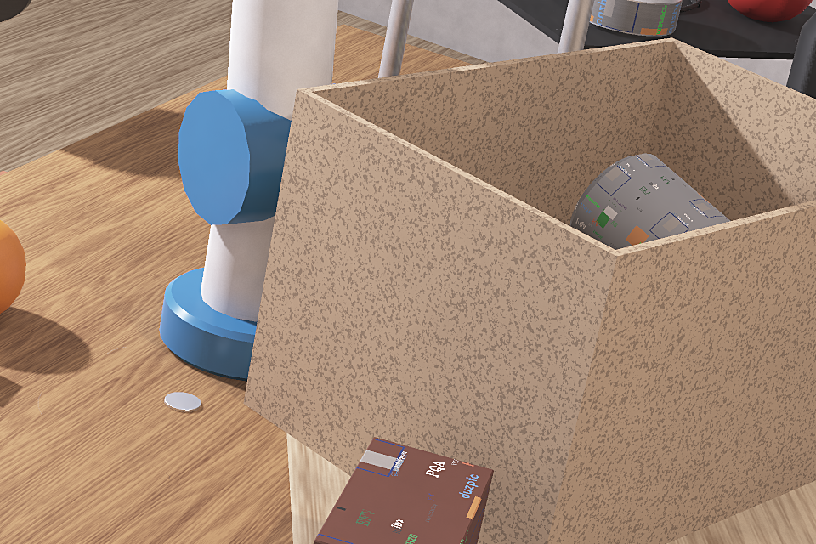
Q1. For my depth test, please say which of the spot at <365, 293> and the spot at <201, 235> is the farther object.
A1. The spot at <201, 235>.

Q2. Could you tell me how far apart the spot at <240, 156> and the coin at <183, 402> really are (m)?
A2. 0.16 m.

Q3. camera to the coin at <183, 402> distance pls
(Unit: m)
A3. 1.32 m.

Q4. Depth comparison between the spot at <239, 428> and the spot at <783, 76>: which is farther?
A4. The spot at <783, 76>.

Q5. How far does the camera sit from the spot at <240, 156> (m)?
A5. 1.30 m.

